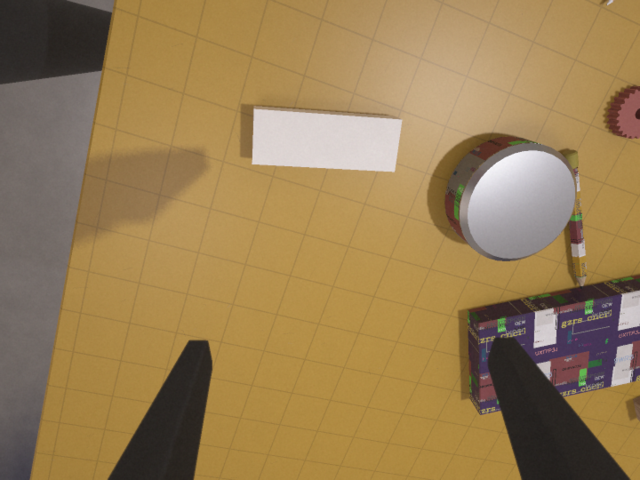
Question: Depth of the gear at pixel <626, 114> from the viewer, in cm?
Answer: 33.1

Question: How far into the scene is the can at pixel <510, 197>, counting from the camera, in cm?
Answer: 31.6

Question: Checking: how far is the pencil at pixel <577, 226> from the box at pixel <563, 338>, in cm?
Answer: 9.4

Question: 40 cm: is the spot at <415, 33> farther than that from the camera? (Y/N)
Answer: N

Question: Any idea how far the can at pixel <510, 197> is from the block at pixel <324, 139>, in cm?
Answer: 13.1

Question: I'd like the distance from the camera to the box at pixel <563, 338>. [cm]
Answer: 38.4

Question: camera to the pencil at pixel <577, 226> distance pls
[cm]
Answer: 36.0

Question: I'm trying to figure out if the spot at <346, 275> or the spot at <252, 47> is closer to the camera. Which?
Answer: spot at <252, 47>

